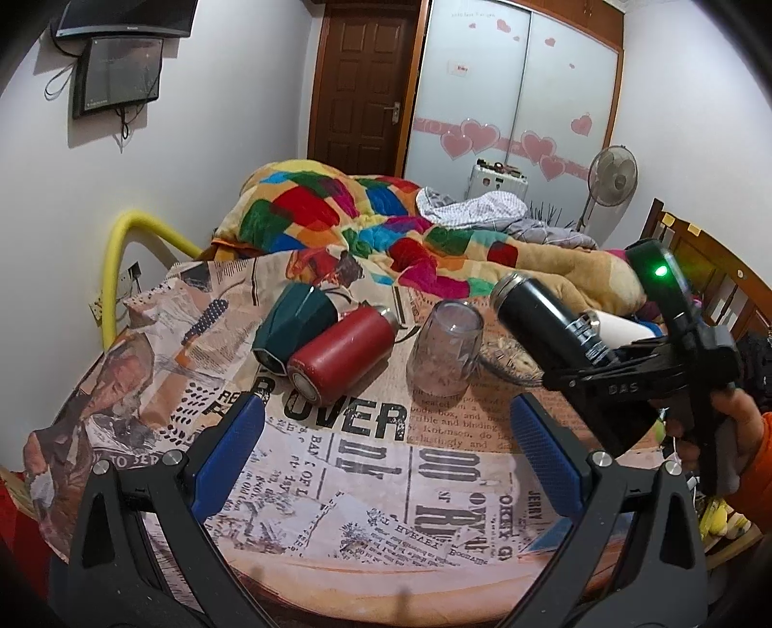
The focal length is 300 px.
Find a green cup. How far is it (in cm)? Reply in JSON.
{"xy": [294, 323], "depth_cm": 28.6}
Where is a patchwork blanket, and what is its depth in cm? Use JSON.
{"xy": [366, 212], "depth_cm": 89.6}
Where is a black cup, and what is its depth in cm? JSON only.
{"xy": [540, 314], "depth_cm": 24.7}
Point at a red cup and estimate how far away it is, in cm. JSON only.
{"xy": [342, 352], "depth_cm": 27.4}
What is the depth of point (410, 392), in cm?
30.4
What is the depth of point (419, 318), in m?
0.533
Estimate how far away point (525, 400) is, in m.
0.100
